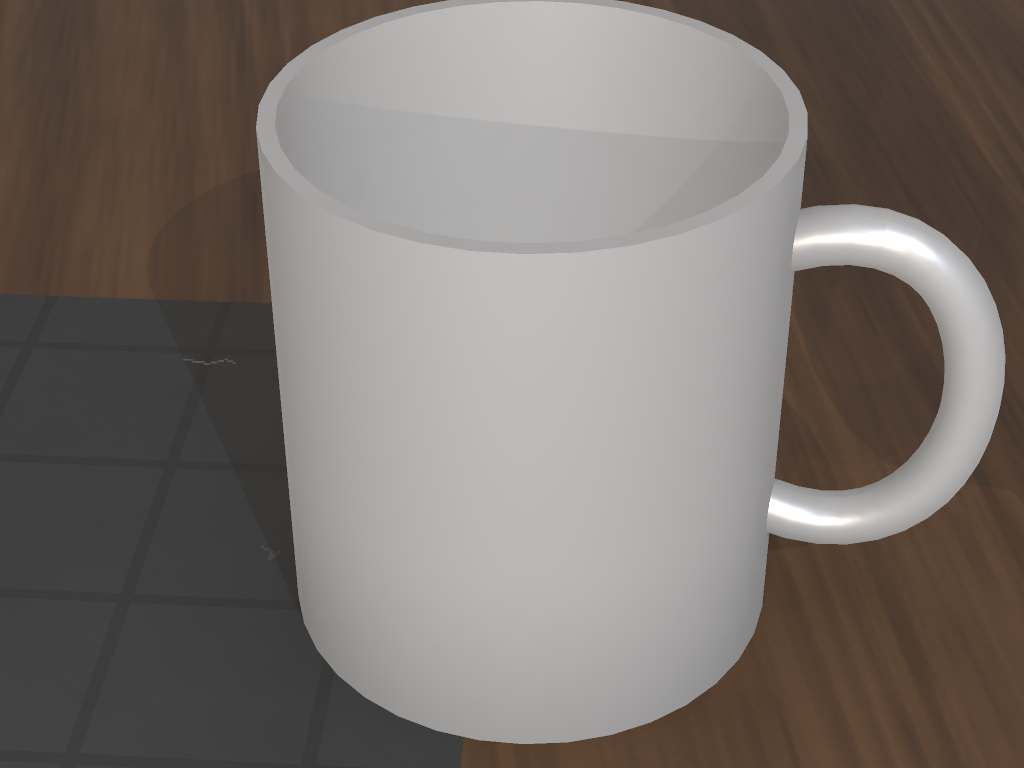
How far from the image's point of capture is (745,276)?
0.973 ft

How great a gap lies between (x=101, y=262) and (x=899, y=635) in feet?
0.707

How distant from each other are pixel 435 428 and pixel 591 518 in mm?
30

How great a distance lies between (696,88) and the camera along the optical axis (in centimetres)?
34.4

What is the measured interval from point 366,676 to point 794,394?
0.419ft

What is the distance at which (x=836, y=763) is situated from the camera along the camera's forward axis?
0.333m

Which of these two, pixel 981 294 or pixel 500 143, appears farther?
pixel 500 143

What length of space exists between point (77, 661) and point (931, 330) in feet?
0.675

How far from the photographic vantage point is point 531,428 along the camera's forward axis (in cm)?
29.6

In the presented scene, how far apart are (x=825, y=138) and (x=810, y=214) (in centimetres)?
20.8

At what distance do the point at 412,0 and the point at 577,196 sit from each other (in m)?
0.235

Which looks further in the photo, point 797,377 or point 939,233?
point 797,377

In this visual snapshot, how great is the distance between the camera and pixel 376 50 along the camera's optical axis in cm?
34.2

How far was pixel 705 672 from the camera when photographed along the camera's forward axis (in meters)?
0.343

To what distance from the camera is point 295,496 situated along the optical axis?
0.341m

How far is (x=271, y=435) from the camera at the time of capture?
40.8 centimetres

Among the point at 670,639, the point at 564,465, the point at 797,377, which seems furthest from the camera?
the point at 797,377

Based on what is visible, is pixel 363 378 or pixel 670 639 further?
pixel 670 639

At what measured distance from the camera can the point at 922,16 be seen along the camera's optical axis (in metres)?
0.576

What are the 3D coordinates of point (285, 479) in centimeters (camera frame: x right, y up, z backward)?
(-4.6, -2.0, -39.6)

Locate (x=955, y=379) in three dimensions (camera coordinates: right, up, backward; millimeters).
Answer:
(74, 1, -322)

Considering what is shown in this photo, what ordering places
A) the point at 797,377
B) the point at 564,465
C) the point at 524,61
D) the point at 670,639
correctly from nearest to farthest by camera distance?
the point at 564,465
the point at 670,639
the point at 524,61
the point at 797,377

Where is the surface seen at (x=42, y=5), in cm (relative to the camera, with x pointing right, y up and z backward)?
(-14.2, 11.5, -58.4)
